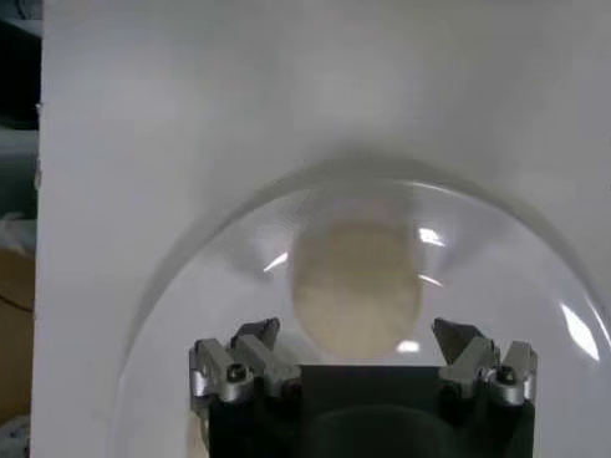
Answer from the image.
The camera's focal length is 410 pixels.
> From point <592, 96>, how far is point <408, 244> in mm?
I get 161 mm.
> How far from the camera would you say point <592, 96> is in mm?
Around 256 mm.
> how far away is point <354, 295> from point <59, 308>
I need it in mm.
They're about 182 mm apart.
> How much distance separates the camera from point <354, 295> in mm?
Somewhere near 251 mm.
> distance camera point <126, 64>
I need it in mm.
About 269 mm from the camera.
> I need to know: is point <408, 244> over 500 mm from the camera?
nope
